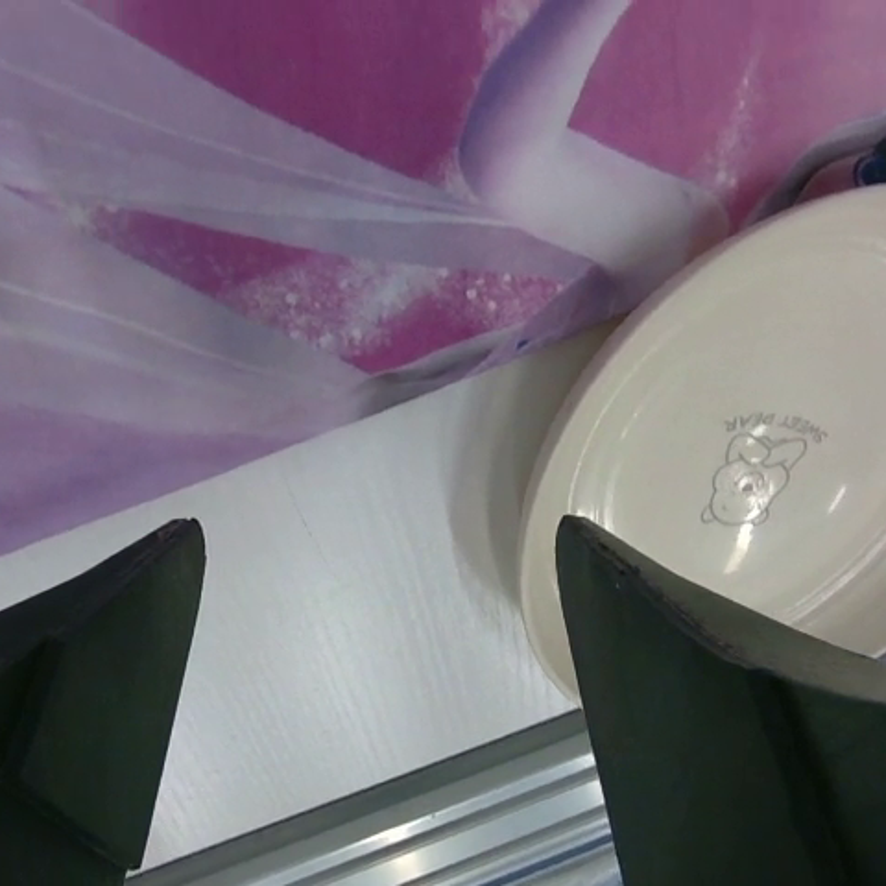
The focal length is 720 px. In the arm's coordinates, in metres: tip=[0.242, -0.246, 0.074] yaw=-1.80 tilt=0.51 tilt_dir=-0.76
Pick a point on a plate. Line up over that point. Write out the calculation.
Plate: at (755, 432)
Going straight down, the gripper lands at: (321, 425)
Error right in the picture ≈ 0.151 m
Error up in the picture ≈ -0.022 m
Picture right, in the arm's axes = (cos(yaw), sin(yaw)) = (cos(-1.80), sin(-1.80)) = (-0.227, -0.974)
Picture up, in the arm's axes = (-sin(yaw), cos(yaw)) = (0.974, -0.227)
Move = error right · picture right + error up · picture up = 0.151 · (-0.227, -0.974) + (-0.022) · (0.974, -0.227) = (-0.056, -0.142) m
Target = tip + move = (0.242, -0.246) + (-0.056, -0.142) = (0.186, -0.388) m
Length of the move = √((-0.056)² + (-0.142)²) = 0.153 m
Lined up before the move (within 0.02 m)? 0.153 ≥ 0.02, so no
